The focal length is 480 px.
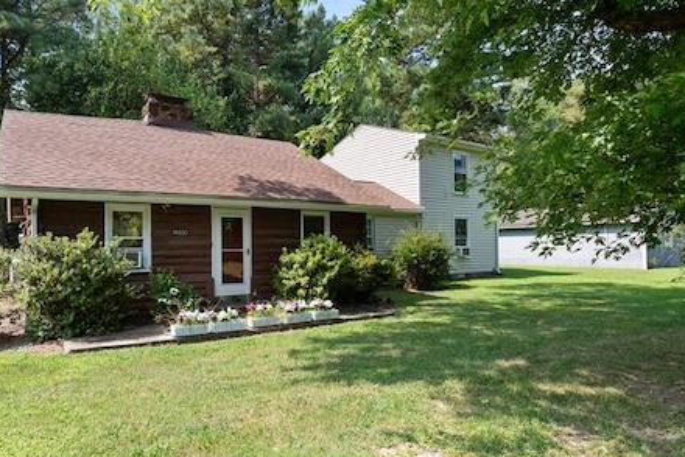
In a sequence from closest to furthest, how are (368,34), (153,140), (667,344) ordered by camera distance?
(368,34), (667,344), (153,140)

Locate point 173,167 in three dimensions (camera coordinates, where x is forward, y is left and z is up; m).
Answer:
(11.02, 3.99, 1.44)

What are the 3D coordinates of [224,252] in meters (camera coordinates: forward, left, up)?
(10.85, 2.72, -0.55)

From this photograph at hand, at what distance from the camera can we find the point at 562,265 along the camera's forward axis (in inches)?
1058

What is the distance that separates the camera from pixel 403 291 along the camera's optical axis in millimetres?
15067

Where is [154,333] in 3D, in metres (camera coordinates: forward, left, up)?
(7.96, 3.22, -1.80)

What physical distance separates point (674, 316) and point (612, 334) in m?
2.67

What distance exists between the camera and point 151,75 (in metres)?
21.2

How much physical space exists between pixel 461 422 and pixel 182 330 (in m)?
4.89

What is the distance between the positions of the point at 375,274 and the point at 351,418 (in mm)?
7773

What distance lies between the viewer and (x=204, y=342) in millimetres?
7565

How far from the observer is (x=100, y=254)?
310 inches

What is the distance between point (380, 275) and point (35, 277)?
7.77m

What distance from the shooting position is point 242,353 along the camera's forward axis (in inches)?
269

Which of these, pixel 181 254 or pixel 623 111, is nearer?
pixel 623 111

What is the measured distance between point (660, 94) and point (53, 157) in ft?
33.3

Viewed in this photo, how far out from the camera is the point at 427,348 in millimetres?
7169

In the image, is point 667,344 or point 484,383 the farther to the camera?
point 667,344

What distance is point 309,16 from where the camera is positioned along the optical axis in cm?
2646

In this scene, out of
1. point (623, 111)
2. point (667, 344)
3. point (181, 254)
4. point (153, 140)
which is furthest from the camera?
point (153, 140)

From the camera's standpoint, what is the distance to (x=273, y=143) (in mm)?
15330

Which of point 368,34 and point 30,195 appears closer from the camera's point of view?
point 368,34

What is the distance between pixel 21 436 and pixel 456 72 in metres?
6.23
